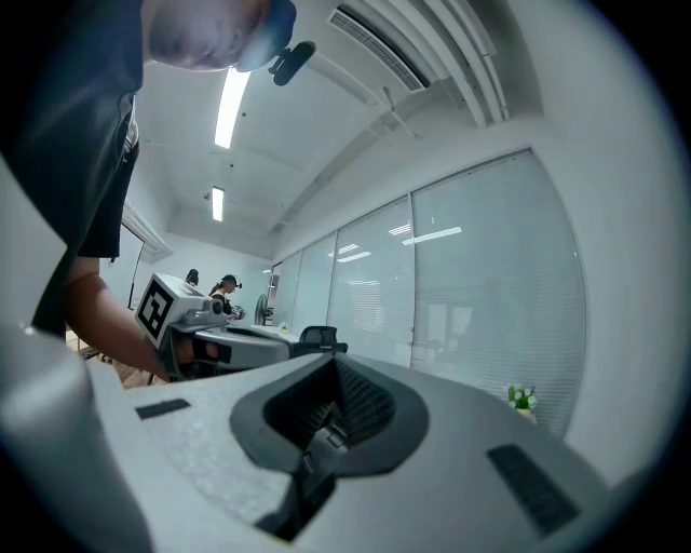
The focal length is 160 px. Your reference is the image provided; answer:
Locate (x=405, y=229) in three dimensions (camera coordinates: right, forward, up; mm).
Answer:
(543, 1362, 403)

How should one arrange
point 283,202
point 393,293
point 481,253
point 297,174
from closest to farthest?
point 481,253 < point 393,293 < point 297,174 < point 283,202

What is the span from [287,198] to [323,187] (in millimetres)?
779

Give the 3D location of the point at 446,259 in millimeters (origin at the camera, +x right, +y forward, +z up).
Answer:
(726, 1041, 108)

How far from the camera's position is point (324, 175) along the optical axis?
2.598 metres

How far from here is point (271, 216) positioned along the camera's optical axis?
12.301 feet

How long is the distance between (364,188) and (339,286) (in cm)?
128.5

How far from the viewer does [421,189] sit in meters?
1.283

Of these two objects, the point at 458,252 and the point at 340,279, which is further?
the point at 340,279

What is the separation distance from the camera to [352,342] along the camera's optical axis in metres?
1.589

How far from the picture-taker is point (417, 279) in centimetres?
119.3

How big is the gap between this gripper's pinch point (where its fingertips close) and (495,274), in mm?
1133

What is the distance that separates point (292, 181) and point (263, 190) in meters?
0.675

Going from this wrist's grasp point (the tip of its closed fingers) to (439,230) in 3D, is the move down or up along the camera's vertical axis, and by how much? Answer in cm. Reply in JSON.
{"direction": "up", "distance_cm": 39.0}

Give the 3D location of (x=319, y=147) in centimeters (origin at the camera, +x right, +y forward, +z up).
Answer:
(-36.2, 198.4, 184.4)

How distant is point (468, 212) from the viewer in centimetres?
95.0

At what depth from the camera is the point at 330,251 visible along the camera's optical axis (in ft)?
7.376

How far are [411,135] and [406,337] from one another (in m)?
2.092

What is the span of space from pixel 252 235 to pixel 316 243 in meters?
2.573

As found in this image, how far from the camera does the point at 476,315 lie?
819mm

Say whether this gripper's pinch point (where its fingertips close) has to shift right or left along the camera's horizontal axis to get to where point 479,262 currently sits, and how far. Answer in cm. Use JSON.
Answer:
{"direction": "right", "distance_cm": 86.9}

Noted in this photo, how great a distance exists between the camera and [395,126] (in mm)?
1623

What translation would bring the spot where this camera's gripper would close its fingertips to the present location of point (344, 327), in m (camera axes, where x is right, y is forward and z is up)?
(0.016, 1.612, -0.523)

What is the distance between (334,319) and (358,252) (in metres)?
0.837

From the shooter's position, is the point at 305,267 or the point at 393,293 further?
the point at 305,267

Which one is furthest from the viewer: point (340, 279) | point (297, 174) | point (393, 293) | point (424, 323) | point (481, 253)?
point (297, 174)

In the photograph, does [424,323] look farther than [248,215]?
No
